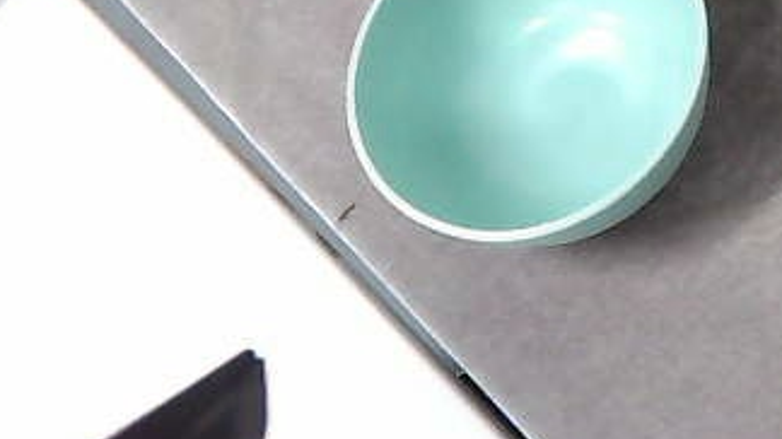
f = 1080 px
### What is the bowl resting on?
The bowl is resting on a grey surface.

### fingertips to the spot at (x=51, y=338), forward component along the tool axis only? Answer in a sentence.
Measured along the approach axis, the fingertips are short of the spot at (x=51, y=338) by 0.267 meters.

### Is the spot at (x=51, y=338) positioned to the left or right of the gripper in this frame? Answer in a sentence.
To center on the spot at (x=51, y=338), the arm must translate left.

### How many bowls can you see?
Just one.

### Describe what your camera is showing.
A mint-green bowl with a pale rim sits on a grey surface whose straight edge runs diagonally across the view, with a plain white area beyond it and a dark pointed shape at the bottom left.

